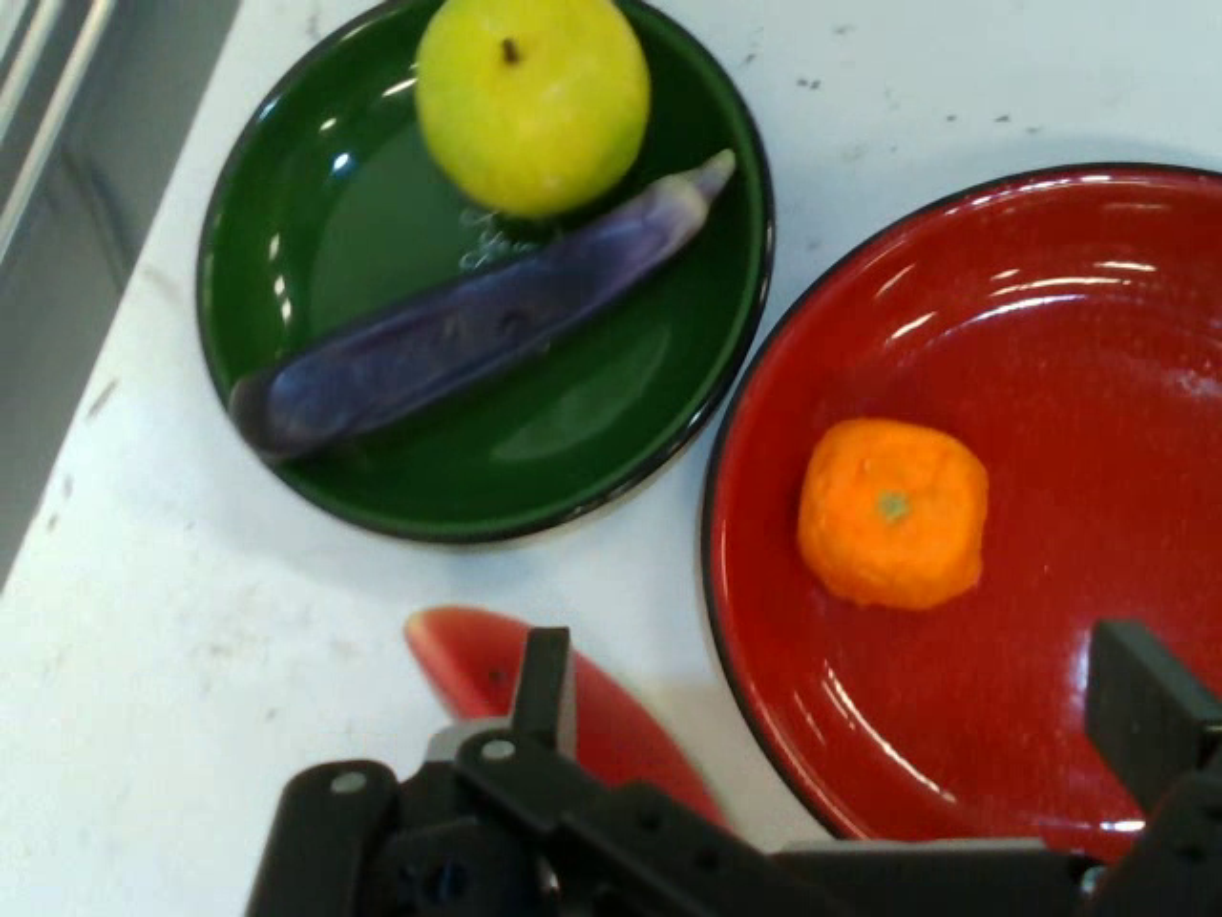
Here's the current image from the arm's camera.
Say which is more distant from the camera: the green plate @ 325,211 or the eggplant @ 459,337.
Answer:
the green plate
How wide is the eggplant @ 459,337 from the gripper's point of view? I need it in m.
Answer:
0.035 m
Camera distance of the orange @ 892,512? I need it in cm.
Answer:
35.0 cm
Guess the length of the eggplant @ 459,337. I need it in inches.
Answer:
7.1 in
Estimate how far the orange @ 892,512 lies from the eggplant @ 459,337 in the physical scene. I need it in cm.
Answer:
16.3 cm
